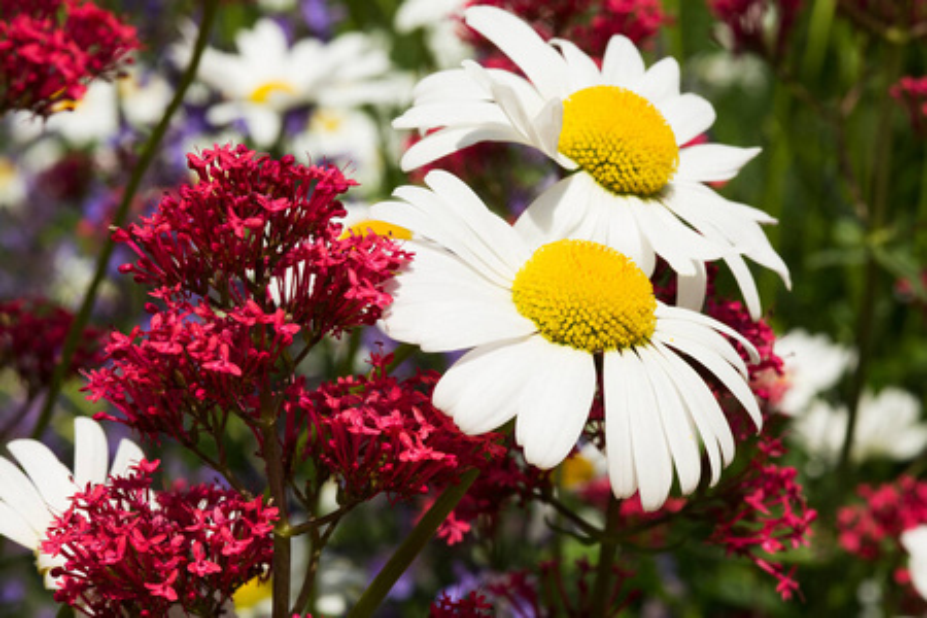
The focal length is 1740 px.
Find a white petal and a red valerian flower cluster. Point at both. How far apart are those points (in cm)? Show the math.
White petal: at (647, 437), depth ≈ 22.4 cm
Red valerian flower cluster: at (239, 295), depth ≈ 23.1 cm
Gap in the image plane ≈ 5.6 cm
Depth gap = 23.1 - 22.4 = 0.7 cm
Distance = sqrt(gap in the image plane^2 + depth gap^2) = sqrt(5.6^2 + 0.7^2) = 5.6 cm
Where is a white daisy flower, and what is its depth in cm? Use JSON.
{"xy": [559, 340], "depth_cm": 23.6}
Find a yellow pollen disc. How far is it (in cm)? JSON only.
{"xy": [586, 297], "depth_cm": 23.4}
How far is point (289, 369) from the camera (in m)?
0.232
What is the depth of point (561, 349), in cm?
23.3
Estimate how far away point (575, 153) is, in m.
0.268
